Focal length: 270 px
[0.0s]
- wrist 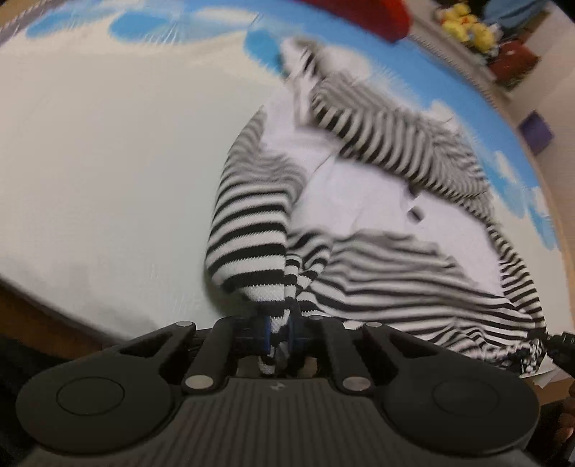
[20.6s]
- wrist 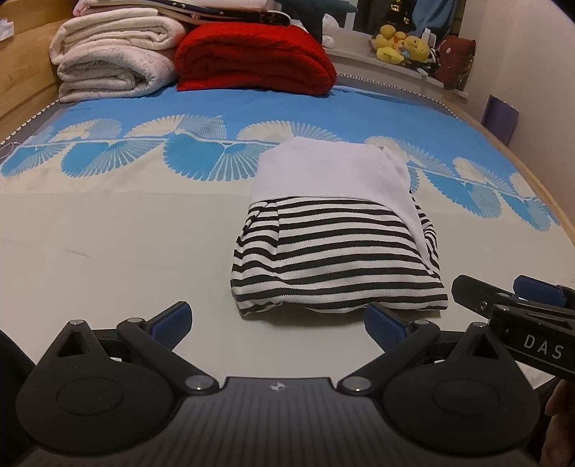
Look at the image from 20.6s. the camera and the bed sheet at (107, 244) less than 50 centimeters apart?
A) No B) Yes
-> B) Yes
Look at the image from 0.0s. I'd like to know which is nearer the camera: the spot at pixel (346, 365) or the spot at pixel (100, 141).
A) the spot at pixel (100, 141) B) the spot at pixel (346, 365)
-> B) the spot at pixel (346, 365)
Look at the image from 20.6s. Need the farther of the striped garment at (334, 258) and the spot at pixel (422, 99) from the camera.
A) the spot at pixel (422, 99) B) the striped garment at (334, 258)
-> A) the spot at pixel (422, 99)
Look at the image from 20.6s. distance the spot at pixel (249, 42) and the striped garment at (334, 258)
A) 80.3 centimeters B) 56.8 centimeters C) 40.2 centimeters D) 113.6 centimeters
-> A) 80.3 centimeters
